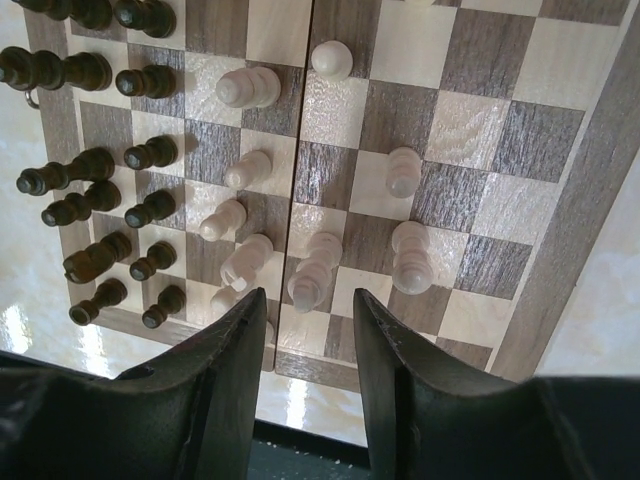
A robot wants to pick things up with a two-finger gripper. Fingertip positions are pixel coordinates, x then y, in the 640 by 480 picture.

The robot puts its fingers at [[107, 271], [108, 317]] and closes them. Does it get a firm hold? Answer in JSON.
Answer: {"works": true}

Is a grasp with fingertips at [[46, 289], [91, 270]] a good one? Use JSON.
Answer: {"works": false, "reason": "slips"}

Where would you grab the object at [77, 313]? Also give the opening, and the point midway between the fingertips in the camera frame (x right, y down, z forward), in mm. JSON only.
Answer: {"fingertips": [[87, 272], [129, 317]], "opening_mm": 37, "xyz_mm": [-129, 32, 238]}

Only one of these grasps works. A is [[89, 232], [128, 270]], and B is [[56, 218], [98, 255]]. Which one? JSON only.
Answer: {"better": "A", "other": "finger_hits_object"}

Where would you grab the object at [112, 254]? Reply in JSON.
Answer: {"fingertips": [[83, 238], [134, 261]]}

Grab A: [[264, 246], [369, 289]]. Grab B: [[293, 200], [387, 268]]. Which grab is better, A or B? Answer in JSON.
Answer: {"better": "A", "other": "slips"}

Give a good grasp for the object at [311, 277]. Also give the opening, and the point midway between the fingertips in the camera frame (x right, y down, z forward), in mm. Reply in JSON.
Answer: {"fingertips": [[291, 305], [348, 223]], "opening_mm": 52, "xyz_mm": [-1, 11, 182]}

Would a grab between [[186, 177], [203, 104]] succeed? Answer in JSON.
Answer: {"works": false, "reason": "misses"}

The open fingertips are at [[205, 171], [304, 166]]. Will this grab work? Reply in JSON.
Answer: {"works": true}

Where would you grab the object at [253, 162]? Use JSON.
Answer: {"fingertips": [[231, 134], [274, 200]]}

